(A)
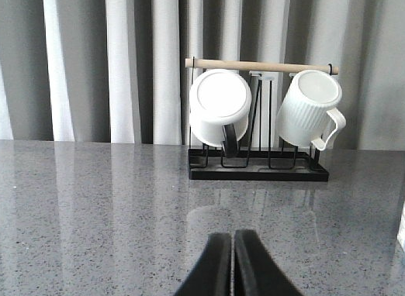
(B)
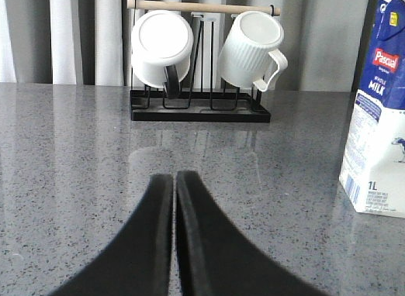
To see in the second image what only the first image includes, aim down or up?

up

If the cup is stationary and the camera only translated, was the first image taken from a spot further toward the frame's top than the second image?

yes

